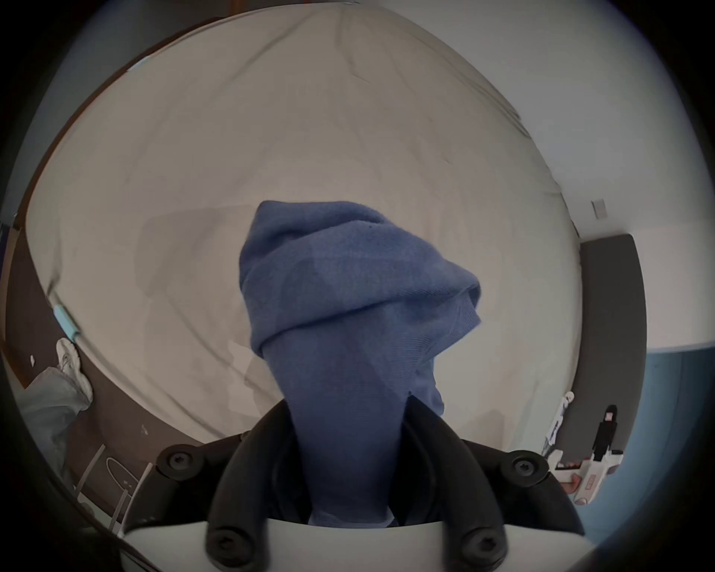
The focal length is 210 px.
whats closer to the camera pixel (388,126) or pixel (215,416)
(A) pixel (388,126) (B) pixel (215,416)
B

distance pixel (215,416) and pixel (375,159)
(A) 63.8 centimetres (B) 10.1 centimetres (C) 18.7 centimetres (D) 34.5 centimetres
D

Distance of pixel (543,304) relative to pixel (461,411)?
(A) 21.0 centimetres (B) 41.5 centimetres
B

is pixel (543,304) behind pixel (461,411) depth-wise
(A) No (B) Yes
B

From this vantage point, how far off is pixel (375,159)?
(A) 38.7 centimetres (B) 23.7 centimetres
B

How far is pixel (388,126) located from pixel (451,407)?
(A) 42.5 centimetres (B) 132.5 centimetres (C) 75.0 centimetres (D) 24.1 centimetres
A

